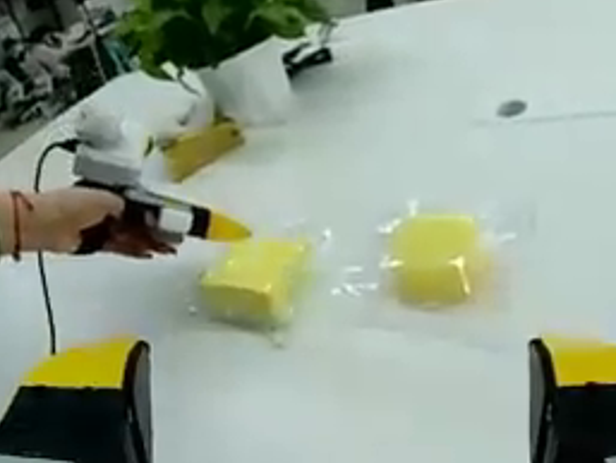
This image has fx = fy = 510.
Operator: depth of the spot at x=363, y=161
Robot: 61.8 cm
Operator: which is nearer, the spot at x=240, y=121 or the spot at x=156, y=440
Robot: the spot at x=156, y=440
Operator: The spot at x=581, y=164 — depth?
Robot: 44.2 cm
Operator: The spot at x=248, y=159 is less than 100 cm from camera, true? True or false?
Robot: true
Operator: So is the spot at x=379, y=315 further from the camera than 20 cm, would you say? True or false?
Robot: true
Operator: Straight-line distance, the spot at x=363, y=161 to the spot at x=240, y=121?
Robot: 30.4 cm
